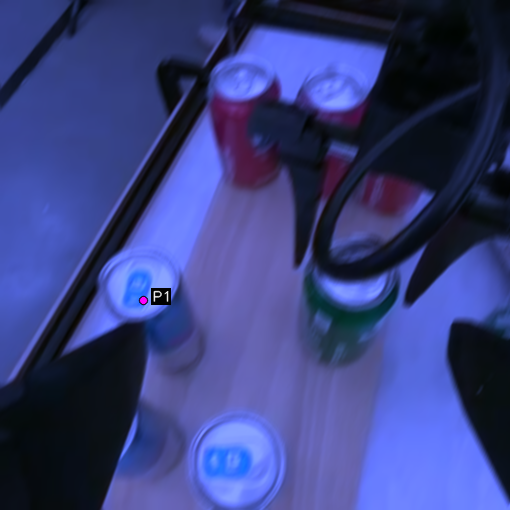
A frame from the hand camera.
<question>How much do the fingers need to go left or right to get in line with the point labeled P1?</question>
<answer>7.7 centimetres left</answer>
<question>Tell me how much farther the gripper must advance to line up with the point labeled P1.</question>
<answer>Roughly 16.2 centimetres</answer>
